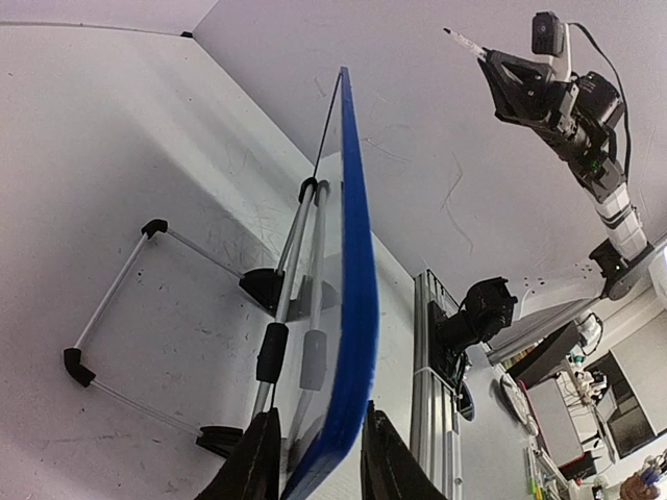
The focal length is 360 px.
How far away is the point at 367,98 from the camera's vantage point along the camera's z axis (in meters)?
0.649

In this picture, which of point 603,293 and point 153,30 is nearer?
point 603,293

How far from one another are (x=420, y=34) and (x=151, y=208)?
1.866 feet

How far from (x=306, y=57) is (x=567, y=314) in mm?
815

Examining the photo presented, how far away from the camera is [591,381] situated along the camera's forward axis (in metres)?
2.111

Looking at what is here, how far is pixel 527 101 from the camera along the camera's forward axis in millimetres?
312

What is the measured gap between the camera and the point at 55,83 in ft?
0.901

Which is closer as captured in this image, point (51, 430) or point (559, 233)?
point (51, 430)

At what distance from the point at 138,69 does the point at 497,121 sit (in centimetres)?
63.1

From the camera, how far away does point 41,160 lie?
22.5cm

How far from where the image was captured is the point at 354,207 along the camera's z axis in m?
0.075

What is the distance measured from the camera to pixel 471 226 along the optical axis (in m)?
0.706

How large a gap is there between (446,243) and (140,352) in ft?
2.143

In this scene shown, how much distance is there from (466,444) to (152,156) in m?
0.594

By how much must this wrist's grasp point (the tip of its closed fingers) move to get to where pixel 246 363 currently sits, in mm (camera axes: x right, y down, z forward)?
(-66, 49, 190)

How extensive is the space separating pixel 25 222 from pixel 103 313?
0.090 metres

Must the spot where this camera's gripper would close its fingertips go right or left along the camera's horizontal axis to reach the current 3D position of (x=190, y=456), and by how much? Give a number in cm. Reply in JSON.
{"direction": "left", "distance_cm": 8.9}

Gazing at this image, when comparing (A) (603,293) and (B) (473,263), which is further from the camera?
(B) (473,263)

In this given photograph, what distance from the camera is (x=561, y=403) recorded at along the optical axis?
1.271m

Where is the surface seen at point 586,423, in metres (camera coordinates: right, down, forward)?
(1.914, 1.315, 1.873)

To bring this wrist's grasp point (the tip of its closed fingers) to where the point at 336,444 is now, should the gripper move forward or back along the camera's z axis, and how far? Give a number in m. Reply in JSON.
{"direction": "back", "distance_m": 0.044}

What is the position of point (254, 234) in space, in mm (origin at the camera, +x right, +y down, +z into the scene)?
(-80, -10, 404)

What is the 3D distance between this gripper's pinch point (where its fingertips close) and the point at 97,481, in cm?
15.8

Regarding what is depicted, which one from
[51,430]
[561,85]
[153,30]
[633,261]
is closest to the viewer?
[51,430]

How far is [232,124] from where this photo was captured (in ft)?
1.737

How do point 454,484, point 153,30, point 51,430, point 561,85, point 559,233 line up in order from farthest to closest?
point 559,233 > point 153,30 > point 454,484 > point 561,85 > point 51,430

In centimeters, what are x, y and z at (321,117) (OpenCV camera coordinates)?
(-0.6, -25.5, 68.4)
